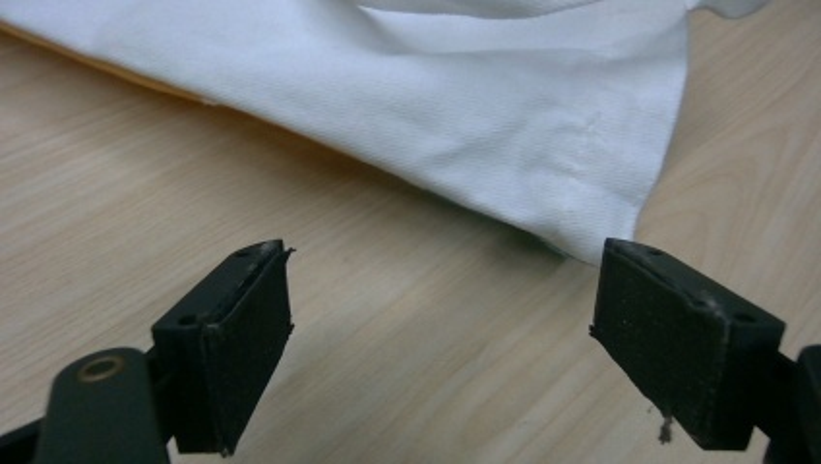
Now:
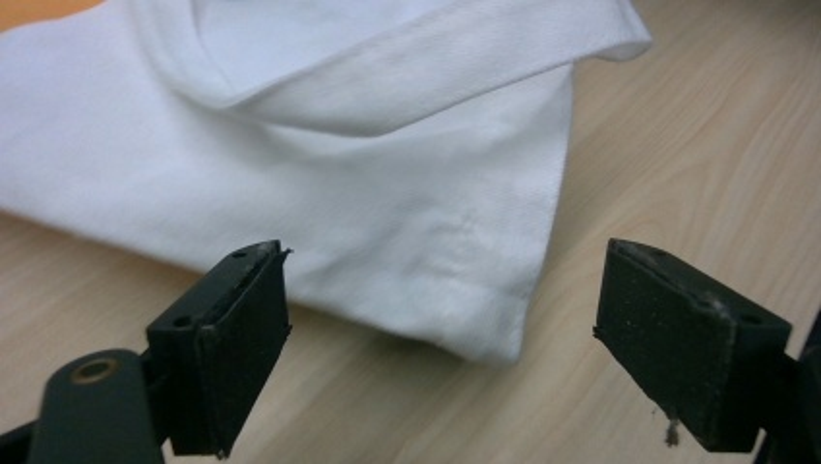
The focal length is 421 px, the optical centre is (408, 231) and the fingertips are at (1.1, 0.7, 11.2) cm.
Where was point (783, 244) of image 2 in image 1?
out of view
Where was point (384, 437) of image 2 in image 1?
[470, 334]
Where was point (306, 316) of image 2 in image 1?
[423, 199]
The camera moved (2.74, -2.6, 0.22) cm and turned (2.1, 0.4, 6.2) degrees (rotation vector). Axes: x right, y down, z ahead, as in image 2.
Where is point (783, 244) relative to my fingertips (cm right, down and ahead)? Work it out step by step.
In image 1: out of view, so can't triangulate
Estimated depth ≈ 16.9 cm
Right of the camera = (x − centre x) × depth ÷ focal length = (783 − 408) × 16.9 ÷ 421 = 15.1 cm
Down from the camera = (y − centre y) × depth ÷ focal length = (244 − 231) × 16.9 ÷ 421 = 0.5 cm
From the fingertips = (right, down, depth) − fingertips = (15.1, 0.5, 16.9) − (1.1, 0.7, 11.2) = (14.0, -0.2, 5.7) cm
If I closed now, would that point be between the fingertips? no
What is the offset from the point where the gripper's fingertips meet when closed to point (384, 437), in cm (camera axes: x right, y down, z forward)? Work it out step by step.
In image 1: (470, 334)
Lens distortion: small
Without the rotation = (470, 334) rotated by (-2.1, -0.4, -6.2) degrees = (479, 343)
Disparity in x = 479 − 384 = 95 px
Pixels from centre = 479 − 408 = 71 px
Depth = (focal length × move right − pixels from centre × move ahead) ÷ disparity = (421 × 2.74 − 71 × 0.22) ÷ 95 = (1153.54 − 15.62) ÷ 95 = 1137.92 ÷ 95 = 12.0 cm
Right of the camera = (x − centre x) × depth ÷ focal length = (384 − 408) × 12.0 ÷ 421 = -0.7 cm
Down from the camera = (y − centre y) × depth ÷ focal length = (437 − 231) × 12.0 ÷ 421 = 5.9 cm
From the fingertips = (right, down, depth) − fingertips = (-0.7, 5.9, 12.0) − (1.1, 0.7, 11.2) = (-1.8, 5.2, 0.8) cm
If I closed now, would that point be between the fingertips? no
